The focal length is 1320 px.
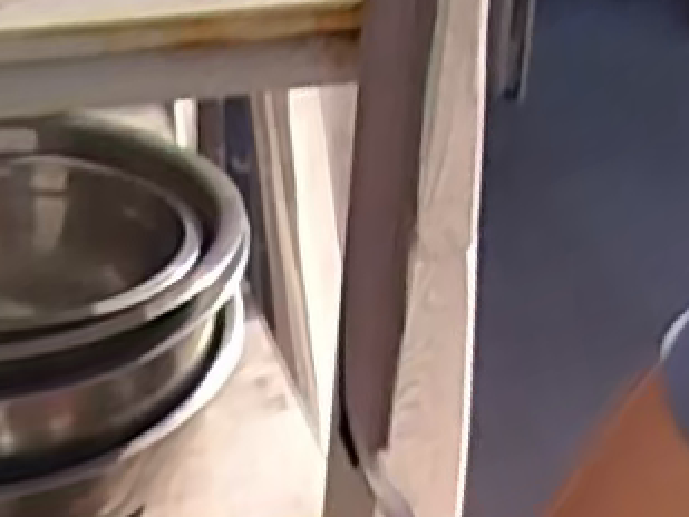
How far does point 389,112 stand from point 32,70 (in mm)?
147

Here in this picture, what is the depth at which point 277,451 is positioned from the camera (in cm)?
73.6

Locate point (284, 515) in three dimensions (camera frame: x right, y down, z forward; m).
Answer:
(-0.032, 0.135, 0.689)

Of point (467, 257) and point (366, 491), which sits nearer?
point (467, 257)

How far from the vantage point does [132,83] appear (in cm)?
52.1

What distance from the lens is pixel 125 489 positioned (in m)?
0.635

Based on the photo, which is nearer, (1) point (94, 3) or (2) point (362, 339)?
(1) point (94, 3)

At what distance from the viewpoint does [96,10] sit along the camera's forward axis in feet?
1.658

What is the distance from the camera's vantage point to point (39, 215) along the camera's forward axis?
28.11 inches

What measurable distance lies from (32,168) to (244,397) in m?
0.182

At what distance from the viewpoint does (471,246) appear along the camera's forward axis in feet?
1.987

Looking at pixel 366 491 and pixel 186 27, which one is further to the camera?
pixel 366 491

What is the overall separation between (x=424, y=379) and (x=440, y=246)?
77 mm

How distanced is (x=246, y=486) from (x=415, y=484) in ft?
0.320

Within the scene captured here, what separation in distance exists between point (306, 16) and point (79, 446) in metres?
0.224

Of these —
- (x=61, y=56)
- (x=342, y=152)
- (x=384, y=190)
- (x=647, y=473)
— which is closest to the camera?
(x=647, y=473)

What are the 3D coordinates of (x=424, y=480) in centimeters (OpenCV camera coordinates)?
(4.1, 11.3, 67.3)

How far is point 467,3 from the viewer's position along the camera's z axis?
0.527m

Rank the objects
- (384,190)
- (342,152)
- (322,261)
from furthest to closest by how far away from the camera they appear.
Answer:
(322,261), (342,152), (384,190)

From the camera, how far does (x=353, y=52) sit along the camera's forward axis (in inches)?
21.20

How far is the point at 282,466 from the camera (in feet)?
2.375

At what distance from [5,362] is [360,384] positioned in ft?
0.574

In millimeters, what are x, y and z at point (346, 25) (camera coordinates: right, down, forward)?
(1, -93, 533)
